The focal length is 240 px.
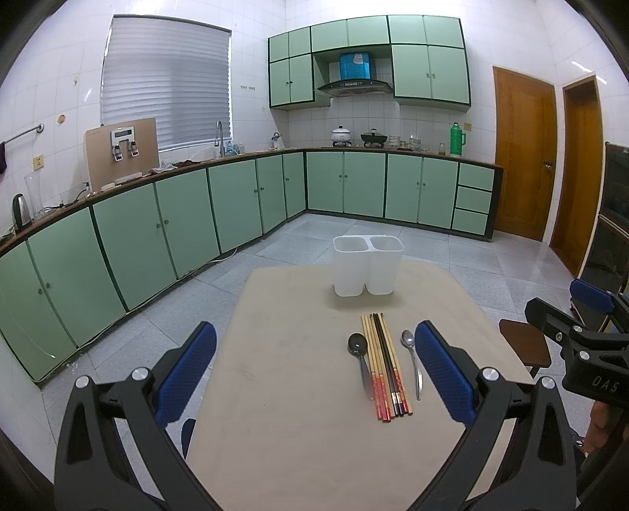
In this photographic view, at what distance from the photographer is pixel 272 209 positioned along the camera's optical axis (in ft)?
7.29

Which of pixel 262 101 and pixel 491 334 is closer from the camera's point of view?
pixel 491 334

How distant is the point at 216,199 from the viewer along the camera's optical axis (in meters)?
1.61

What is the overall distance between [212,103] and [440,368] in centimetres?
257.7

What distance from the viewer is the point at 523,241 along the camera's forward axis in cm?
200.9

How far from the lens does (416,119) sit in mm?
2270

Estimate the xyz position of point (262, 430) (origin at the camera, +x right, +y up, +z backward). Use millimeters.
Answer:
(-71, -231, -258)

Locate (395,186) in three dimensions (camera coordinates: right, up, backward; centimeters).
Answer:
(79.1, 70.3, -224.4)

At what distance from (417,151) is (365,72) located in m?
1.07

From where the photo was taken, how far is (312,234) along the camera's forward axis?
87.92 inches

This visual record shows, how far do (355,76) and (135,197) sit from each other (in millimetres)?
2431

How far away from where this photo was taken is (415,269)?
24.22 inches

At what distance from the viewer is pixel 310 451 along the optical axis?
0.760 feet

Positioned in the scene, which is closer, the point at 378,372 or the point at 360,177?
the point at 378,372

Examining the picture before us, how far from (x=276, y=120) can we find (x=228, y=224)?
5.976 ft

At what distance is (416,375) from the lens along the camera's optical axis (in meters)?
0.33

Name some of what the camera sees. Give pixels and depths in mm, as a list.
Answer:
- holder [368, 270]: 499 mm

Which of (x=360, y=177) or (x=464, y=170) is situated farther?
(x=360, y=177)
